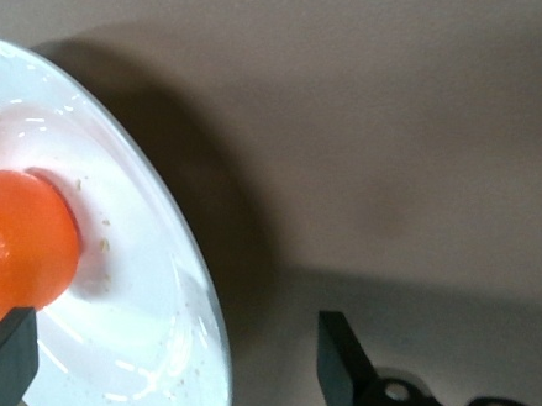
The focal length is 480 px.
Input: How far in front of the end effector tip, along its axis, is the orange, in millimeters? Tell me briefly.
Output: 44 mm forward.
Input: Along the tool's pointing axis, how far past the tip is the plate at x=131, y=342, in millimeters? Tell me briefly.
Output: Close to 70 mm.
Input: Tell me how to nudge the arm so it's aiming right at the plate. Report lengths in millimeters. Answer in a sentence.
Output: It needs 29 mm to the left and 46 mm down.
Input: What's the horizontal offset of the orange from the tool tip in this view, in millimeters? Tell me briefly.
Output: Something like 80 mm to the left.
